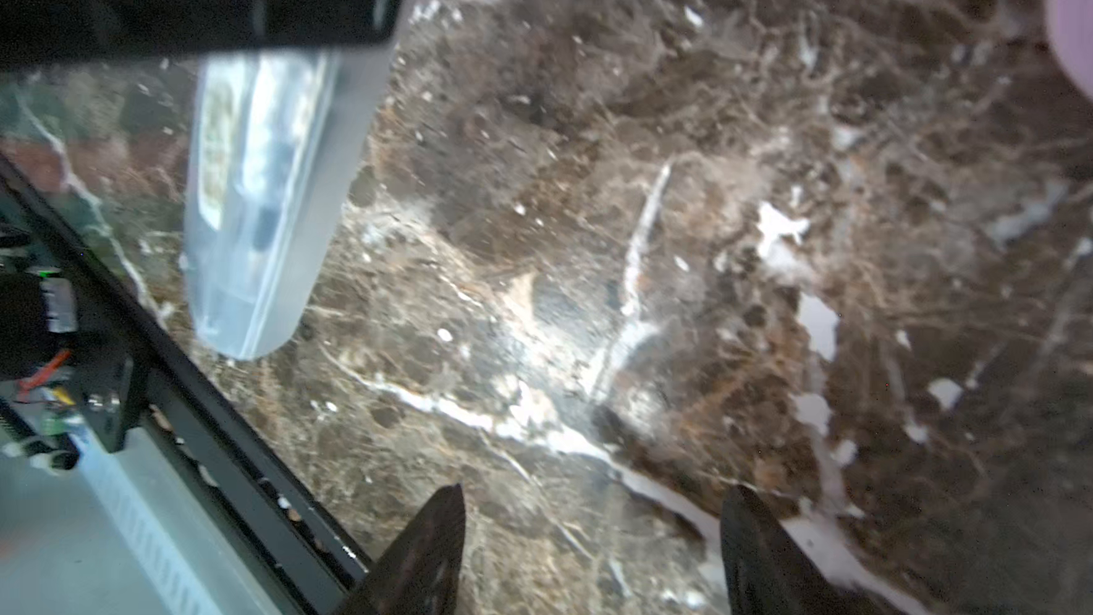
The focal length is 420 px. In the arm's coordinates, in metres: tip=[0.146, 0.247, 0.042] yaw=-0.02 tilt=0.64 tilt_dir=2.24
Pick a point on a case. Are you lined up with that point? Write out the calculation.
Case: at (263, 194)
Spot straight below the gripper: (632, 453)
Offset right in the picture ≈ -0.042 m
Offset up in the picture ≈ 0.063 m
Picture right, in the arm's axes = (cos(yaw), sin(yaw)) = (cos(-0.02), sin(-0.02)) = (1.000, -0.020)
Picture up, in the arm's axes = (-sin(yaw), cos(yaw)) = (0.020, 1.000)
Move = offset right · picture right + offset up · picture up = -0.042 · (1.000, -0.020) + 0.063 · (0.020, 1.000) = (-0.041, 0.064) m
New position = tip + move = (0.146, 0.247) + (-0.041, 0.064) = (0.105, 0.311) m
Length of the move = √((-0.041)² + 0.064²) = 0.076 m
Lined up (within 0.02 m)? 0.076 ≥ 0.02, so no
